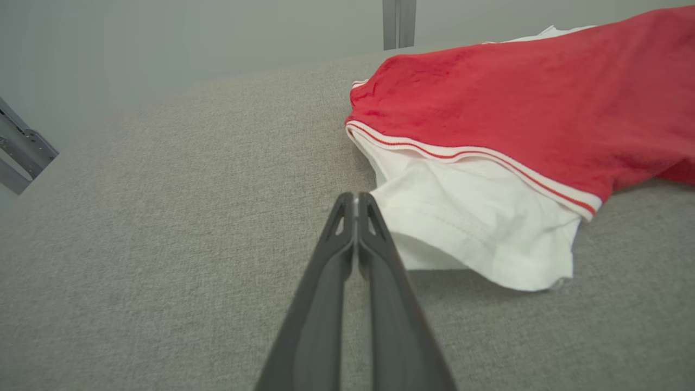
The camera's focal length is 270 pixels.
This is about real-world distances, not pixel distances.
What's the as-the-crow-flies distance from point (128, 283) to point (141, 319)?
About 2.8 centimetres

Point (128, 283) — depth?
About 15.8 centimetres

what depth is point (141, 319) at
About 14.3 centimetres

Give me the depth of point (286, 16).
About 60.1 centimetres

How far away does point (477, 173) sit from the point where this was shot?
About 15.9 centimetres

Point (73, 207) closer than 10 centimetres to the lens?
No

